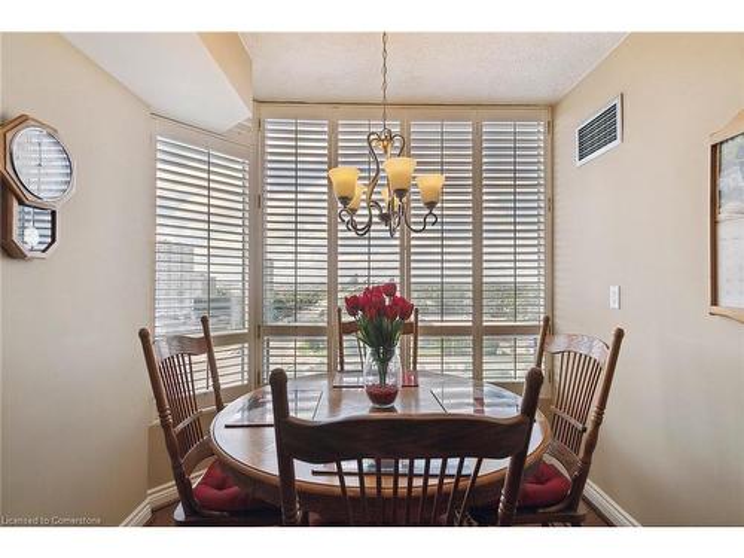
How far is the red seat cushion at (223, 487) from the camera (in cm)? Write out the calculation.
Endpoints: (208, 465), (261, 509)
Physical span ~ 24.1 cm
Span in the image = sqrt((261 - 208)**2 + (509 - 465)**2) = 69 px
Focal length ~ 450 px
Distance from the camera = focal length * physical span / span in the image = 450 * 24.1 / 69 = 157.2 cm
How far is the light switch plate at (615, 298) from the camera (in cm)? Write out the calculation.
Endpoints: (614, 285), (614, 309)
Physical span ~ 12.8 cm
Span in the image = 309 - 285 = 24 px
Distance from the camera = focal length * physical span / span in the image = 450 * 12.8 / 24 = 240.0 cm
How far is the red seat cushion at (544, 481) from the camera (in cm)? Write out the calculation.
Endpoints: (522, 485), (570, 485)
Physical span ~ 17.8 cm
Span in the image = 570 - 522 = 48 px
Distance from the camera = focal length * physical span / span in the image = 450 * 17.8 / 48 = 166.9 cm
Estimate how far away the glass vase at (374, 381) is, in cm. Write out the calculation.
Endpoints: (371, 349), (374, 407)
Physical span ~ 22.7 cm
Span in the image = sqrt((374 - 371)**2 + (407 - 349)**2) = 58 px
Distance from the camera = focal length * physical span / span in the image = 450 * 22.7 / 58 = 176.1 cm
